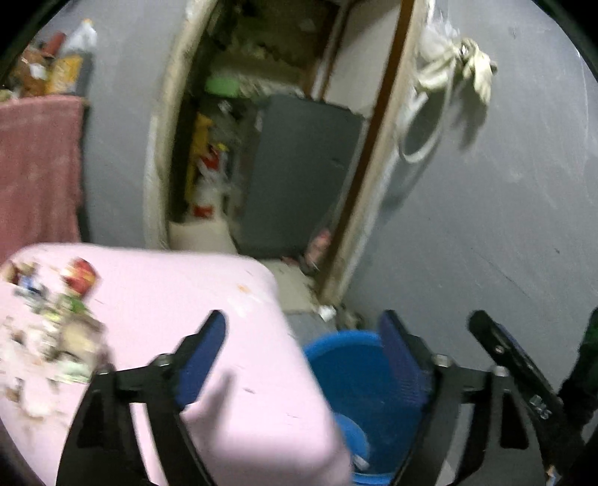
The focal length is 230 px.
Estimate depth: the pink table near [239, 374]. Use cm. 16
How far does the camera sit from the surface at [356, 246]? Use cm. 88
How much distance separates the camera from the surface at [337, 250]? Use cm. 94
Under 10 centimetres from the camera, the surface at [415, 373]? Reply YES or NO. YES
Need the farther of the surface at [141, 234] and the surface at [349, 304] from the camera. surface at [349, 304]
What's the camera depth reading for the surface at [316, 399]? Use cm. 16
